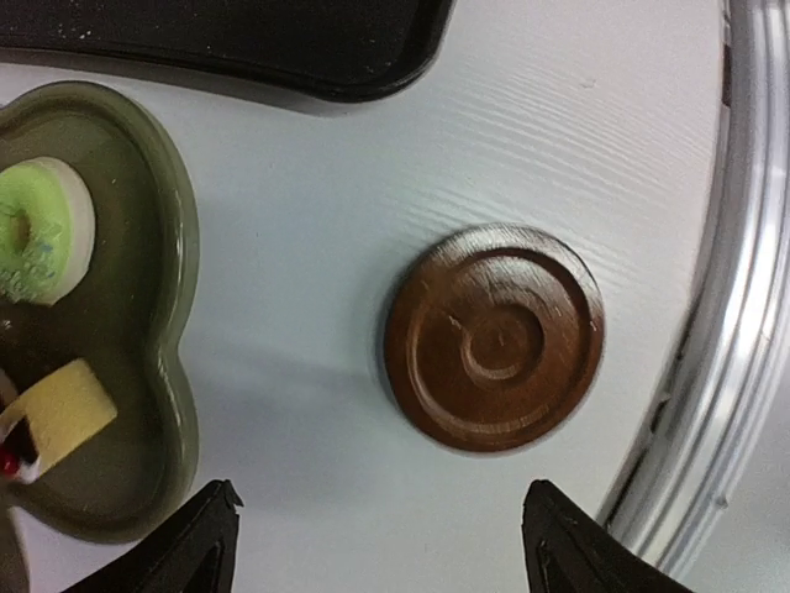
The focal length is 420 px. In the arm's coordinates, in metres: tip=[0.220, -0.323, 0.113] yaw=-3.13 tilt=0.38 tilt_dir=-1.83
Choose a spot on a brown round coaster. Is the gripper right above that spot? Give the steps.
Brown round coaster: at (495, 336)
Where the gripper would land: (359, 383)
Gap right in the image ≈ 0.064 m
Gap up in the image ≈ 0.023 m
Image right, in the arm's axes = (cos(yaw), sin(yaw)) = (cos(-3.13), sin(-3.13)) = (-1.000, -0.012)
Image up, in the arm's axes = (-sin(yaw), cos(yaw)) = (0.012, -1.000)
Move = gap right × image right + gap up × image up = 0.064 × (-1.000, -0.012) + 0.023 × (0.012, -1.000) = (-0.064, -0.024) m
Goal = tip + move = (0.220, -0.323) + (-0.064, -0.024) = (0.156, -0.347) m
Length of the move = √((-0.064)² + (-0.024)²) = 0.068 m
Lined up (within 0.02 m)? 0.068 ≥ 0.02, so no
